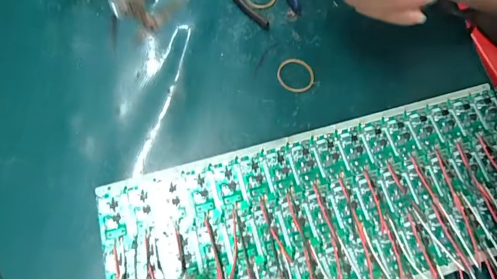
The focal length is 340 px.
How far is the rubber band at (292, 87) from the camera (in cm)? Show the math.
Opposite edges: (276, 76), (314, 76)
Physical size: about 3.1 cm
Size in pixels = 314 - 276 = 38 px
Distance from the camera = focal length * physical size / size in pixels = 340 * 3.1 / 38 = 27.7 cm
